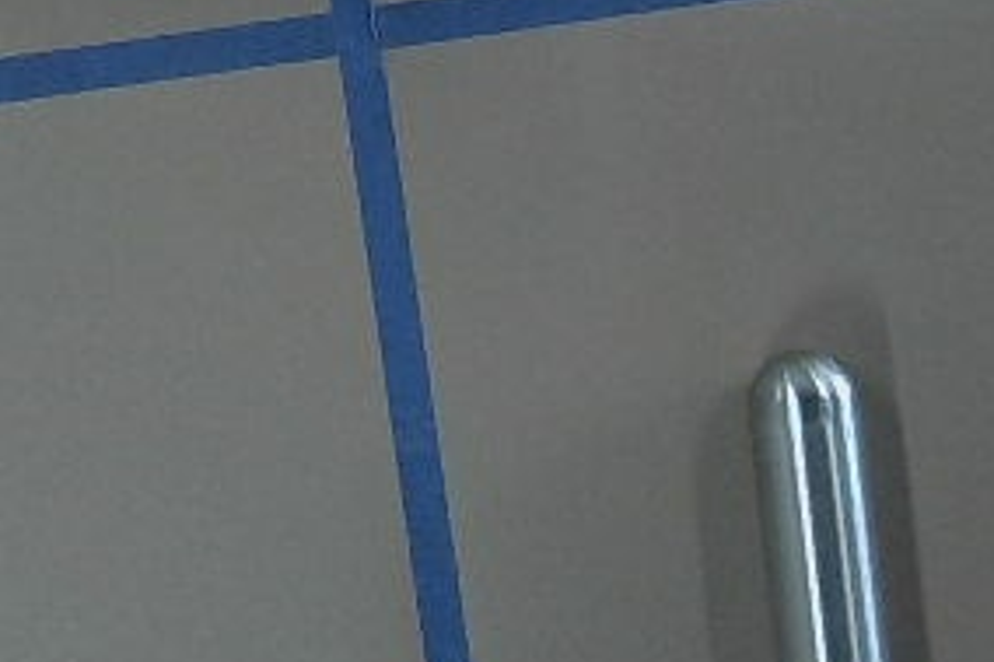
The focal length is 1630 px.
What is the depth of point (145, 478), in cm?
35.9
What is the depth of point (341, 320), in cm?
36.0
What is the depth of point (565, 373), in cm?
36.2
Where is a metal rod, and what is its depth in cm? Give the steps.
Pixel: (806, 415)
Opposite edges: (783, 654), (891, 641)
Apparent size = sqrt((891 - 783)^2 + (654 - 641)^2) = 109 px
Real size ≈ 2.4 cm
Depth = focal length * real size / apparent size = 1630 * 2.4 / 109 = 35.9 cm
